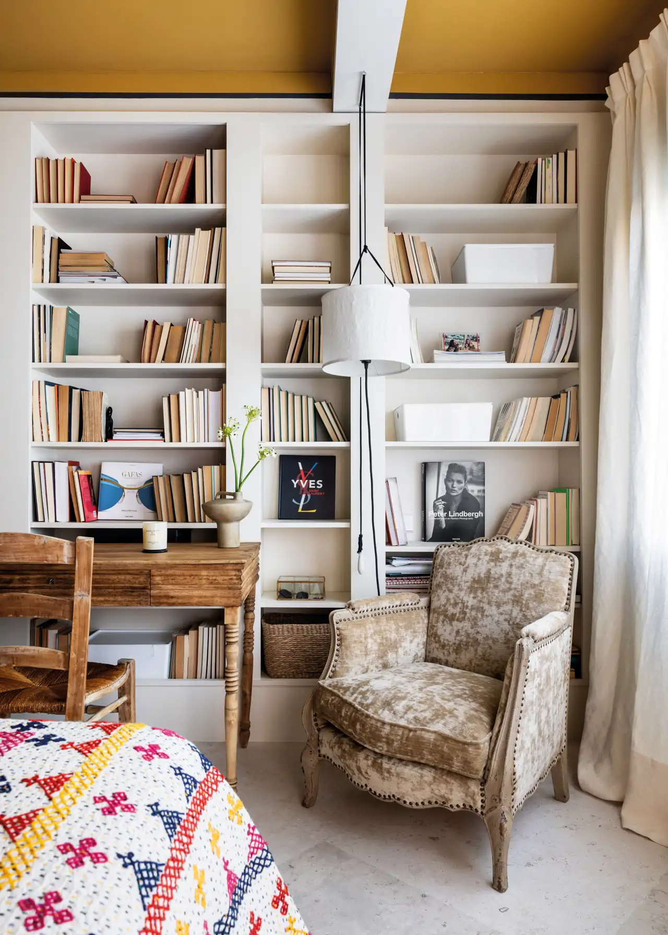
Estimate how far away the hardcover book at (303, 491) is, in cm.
281.6
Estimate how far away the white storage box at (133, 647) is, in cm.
257.2
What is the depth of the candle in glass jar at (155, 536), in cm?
226.0
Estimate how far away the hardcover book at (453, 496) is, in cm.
283.6
